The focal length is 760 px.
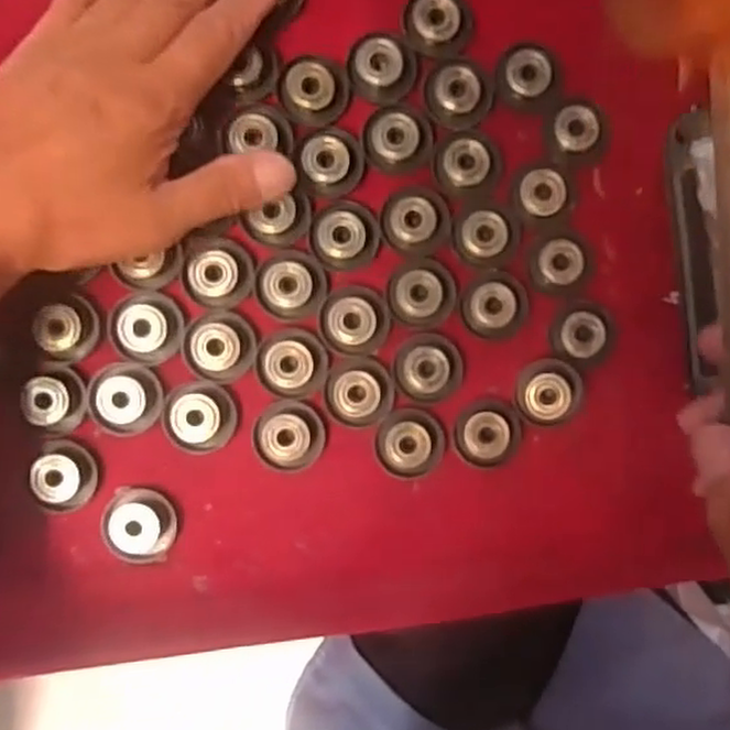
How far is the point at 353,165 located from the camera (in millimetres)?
367

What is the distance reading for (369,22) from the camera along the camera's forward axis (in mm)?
373

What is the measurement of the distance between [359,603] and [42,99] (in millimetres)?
256

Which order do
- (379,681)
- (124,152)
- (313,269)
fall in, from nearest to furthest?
(124,152)
(313,269)
(379,681)

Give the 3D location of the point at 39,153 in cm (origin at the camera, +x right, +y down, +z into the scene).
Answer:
(-12.5, -8.3, 32.9)

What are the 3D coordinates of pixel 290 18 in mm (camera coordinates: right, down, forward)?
(-32, -162, 370)

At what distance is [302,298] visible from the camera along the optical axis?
14.52 inches

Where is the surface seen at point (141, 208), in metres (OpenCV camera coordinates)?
(-0.090, -0.065, 0.339)

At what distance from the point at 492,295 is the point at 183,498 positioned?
0.176 metres

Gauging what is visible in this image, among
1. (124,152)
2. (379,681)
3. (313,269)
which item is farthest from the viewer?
(379,681)

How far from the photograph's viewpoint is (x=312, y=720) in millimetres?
508

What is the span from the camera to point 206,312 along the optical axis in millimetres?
374

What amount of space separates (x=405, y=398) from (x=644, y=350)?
11.8cm

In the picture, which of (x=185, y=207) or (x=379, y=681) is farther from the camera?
(x=379, y=681)

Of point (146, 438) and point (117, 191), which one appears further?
point (146, 438)

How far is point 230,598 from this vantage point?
37.6 cm

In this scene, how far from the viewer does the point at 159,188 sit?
1.116 feet

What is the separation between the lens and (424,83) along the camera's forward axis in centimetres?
36.5

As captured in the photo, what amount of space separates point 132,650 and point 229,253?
0.193 m

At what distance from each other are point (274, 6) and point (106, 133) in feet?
0.322

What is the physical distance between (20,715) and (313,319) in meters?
1.015

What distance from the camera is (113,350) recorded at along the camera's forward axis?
380 millimetres
